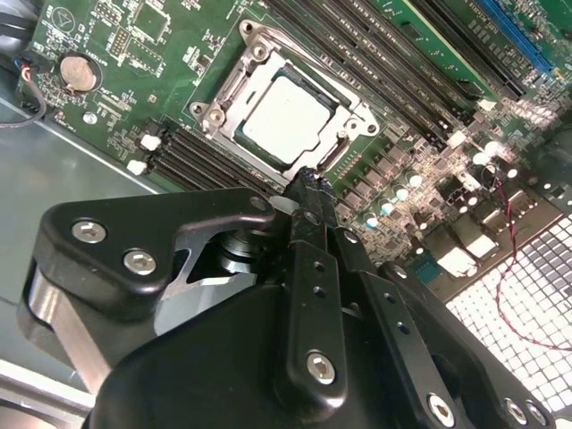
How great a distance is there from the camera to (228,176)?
24.0 cm

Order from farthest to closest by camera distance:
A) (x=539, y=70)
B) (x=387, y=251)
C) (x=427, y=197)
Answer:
(x=387, y=251) > (x=427, y=197) > (x=539, y=70)

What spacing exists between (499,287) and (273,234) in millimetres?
175

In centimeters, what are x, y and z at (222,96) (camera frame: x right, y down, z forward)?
(-3.7, -6.8, 20.9)

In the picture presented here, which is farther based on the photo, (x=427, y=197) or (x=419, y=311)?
(x=427, y=197)

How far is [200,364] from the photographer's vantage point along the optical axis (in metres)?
0.061

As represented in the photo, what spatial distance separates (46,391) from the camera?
0.397 feet

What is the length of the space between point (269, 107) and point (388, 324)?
0.159m

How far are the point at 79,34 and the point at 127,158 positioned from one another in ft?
0.250

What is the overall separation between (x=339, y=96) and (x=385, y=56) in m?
0.033

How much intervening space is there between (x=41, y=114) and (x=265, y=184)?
0.460 ft

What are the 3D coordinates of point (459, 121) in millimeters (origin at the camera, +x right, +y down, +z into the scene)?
(102, -53, 205)

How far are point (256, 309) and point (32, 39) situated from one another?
22.1 cm

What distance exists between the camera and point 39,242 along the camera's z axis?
0.068m

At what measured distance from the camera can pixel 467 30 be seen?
7.39 inches

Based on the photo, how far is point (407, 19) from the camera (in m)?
0.171

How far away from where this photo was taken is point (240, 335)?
0.229ft

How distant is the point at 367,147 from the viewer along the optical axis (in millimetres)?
229

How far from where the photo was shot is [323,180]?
0.524 ft

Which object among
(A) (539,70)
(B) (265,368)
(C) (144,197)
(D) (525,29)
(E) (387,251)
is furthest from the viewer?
(E) (387,251)

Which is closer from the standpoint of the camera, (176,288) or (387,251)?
(176,288)

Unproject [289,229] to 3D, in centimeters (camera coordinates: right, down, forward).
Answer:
(0.2, 0.5, 11.3)
